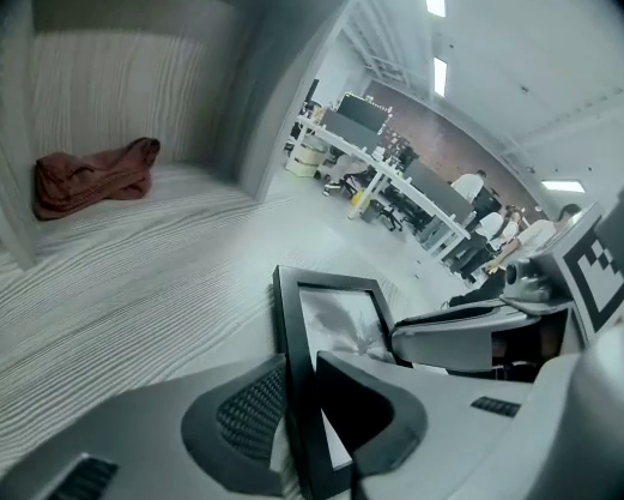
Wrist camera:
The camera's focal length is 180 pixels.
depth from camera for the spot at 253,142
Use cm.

21 centimetres.

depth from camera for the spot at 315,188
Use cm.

265 centimetres.

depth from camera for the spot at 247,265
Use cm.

15 centimetres.

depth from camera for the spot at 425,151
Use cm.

386 centimetres.

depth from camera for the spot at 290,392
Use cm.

10 centimetres.

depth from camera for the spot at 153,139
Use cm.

14 centimetres.

